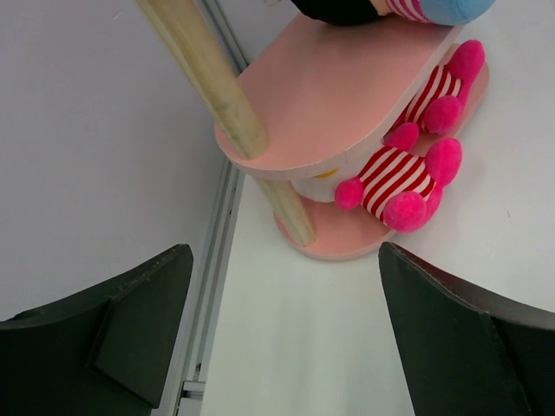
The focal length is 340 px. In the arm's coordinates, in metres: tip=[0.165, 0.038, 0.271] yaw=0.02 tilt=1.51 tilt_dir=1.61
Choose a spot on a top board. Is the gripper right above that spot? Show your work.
Top board: pixel (328, 88)
Where the gripper would land: (372, 367)
Gap right in the image ≈ 0.019 m, ignoring height (the point only appears left of the landing spot because of the viewpoint)
Gap up in the image ≈ 0.188 m
Image right, in the arm's axes = (cos(yaw), sin(yaw)) = (cos(0.02), sin(0.02)) = (1.000, 0.020)
Image up, in the arm's axes = (-sin(yaw), cos(yaw)) = (-0.020, 1.000)
Move = gap right × image right + gap up × image up = 0.019 × (1.000, 0.020) + 0.188 × (-0.020, 1.000) = (0.015, 0.188) m
Target = tip + move = (0.165, 0.038) + (0.015, 0.188) = (0.180, 0.226) m
Distance to move = √(0.015² + 0.188²) = 0.189 m
Lined up (within 0.02 m)? 0.189 ≥ 0.02, so no
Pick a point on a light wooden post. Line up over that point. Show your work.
Light wooden post: pixel (178, 21)
Where the gripper would land: (372, 367)
Gap right in the image ≈ -0.042 m
Gap up in the image ≈ 0.124 m
Image right, in the arm's axes = (cos(yaw), sin(yaw)) = (cos(0.02), sin(0.02)) = (1.000, 0.020)
Image up, in the arm's axes = (-sin(yaw), cos(yaw)) = (-0.020, 1.000)
Move = gap right × image right + gap up × image up = -0.042 × (1.000, 0.020) + 0.124 × (-0.020, 1.000) = (-0.044, 0.123) m
Target = tip + move = (0.165, 0.038) + (-0.044, 0.123) = (0.121, 0.161) m
Distance to move = √((-0.044)² + 0.123²) = 0.131 m
Lined up before moving (within 0.02 m)? 0.131 ≥ 0.02, so no
